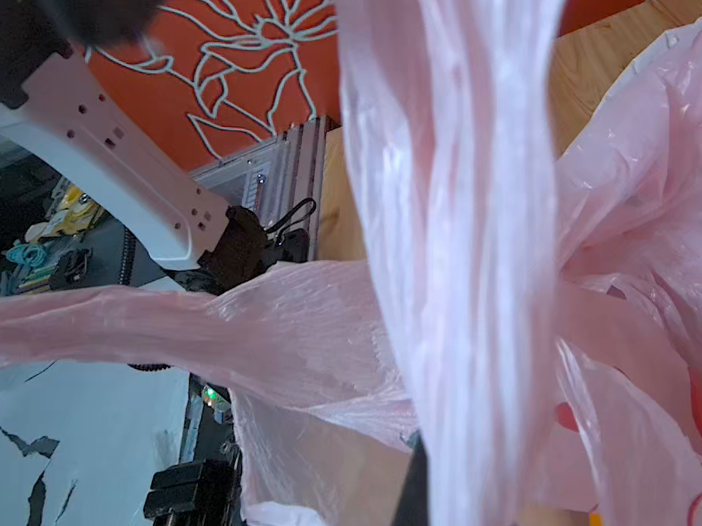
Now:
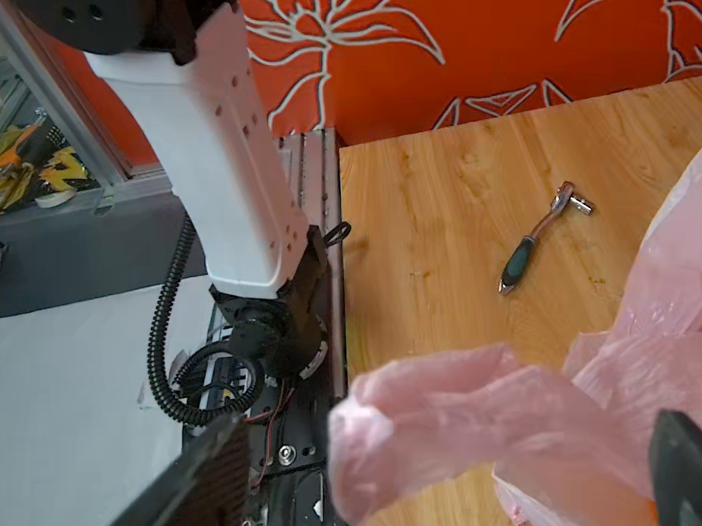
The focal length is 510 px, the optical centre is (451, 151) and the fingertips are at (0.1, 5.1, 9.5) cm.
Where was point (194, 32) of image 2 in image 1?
[20, 82]
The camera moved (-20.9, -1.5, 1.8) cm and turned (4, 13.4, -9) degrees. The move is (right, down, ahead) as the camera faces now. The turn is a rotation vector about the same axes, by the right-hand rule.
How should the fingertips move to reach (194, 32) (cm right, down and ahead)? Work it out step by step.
Same point in image 1: (20, 82)
Lens distortion: small
Corrected for the turn = (20, 82) rotated by (-4, -13.4, 9) degrees = (-211, 9)
Shift in x = -211 − 194 = -405 px
Pixels from centre = -211 − 451 = -662 px
Depth = (focal length × move right − pixels from centre × move ahead) ÷ shift = (510 × (-20.9) − (-662) × 1.8) ÷ (-405) = (-10659 − (-1191.6)) ÷ (-405) = -9467.4 ÷ (-405) = 23.4 cm
Right of the camera ≈ -11.7 cm
Down from the camera ≈ -5.1 cm
Offset = (right, down, depth) − fingertips = (-11.7, -5.1, 23.4) − (0.1, 5.1, 9.5) = (-11.8, -10.2, 13.9) cm
Would closing now pinch that exact spot? no
